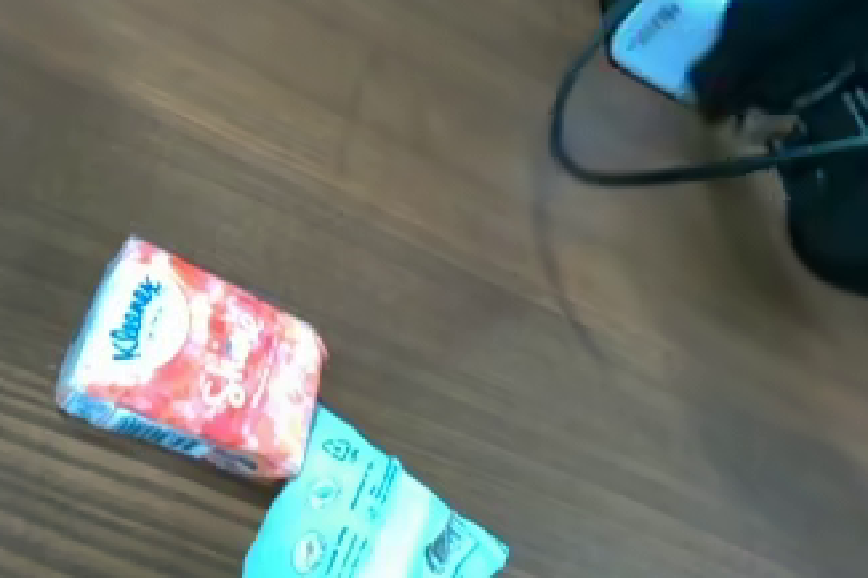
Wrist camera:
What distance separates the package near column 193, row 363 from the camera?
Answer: Its depth is about 0.250 meters.
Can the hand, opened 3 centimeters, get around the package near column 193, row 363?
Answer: No.
